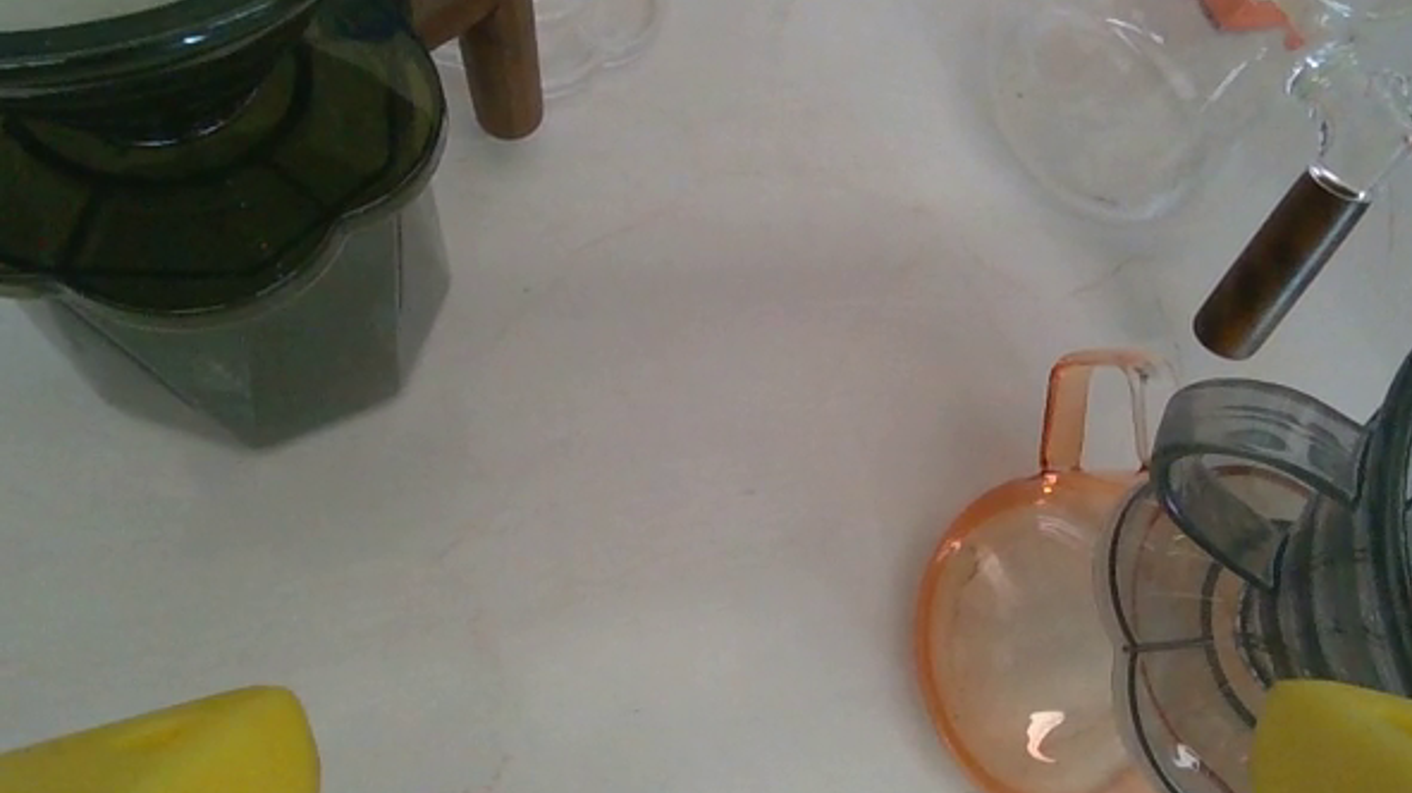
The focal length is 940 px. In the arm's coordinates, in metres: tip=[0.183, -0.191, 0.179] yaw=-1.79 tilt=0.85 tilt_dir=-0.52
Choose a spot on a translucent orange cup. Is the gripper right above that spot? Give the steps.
Translucent orange cup: pixel (1016, 658)
Spot straight below the gripper: (574, 729)
Error right in the image ≈ 0.129 m
Error up in the image ≈ 0.019 m
Image right, in the arm's axes = (cos(yaw), sin(yaw)) = (cos(-1.79), sin(-1.79)) = (-0.217, -0.976)
Image up, in the arm's axes = (-sin(yaw), cos(yaw)) = (0.976, -0.217)
Move = error right × image right + error up × image up = 0.129 × (-0.217, -0.976) + 0.019 × (0.976, -0.217) = (-0.009, -0.130) m
Goal = tip + move = (0.183, -0.191) + (-0.009, -0.130) = (0.174, -0.321) m
Length of the move = √((-0.009)² + (-0.130)²) = 0.130 m
Lined up (within 0.02 m)? 0.130 ≥ 0.02, so no
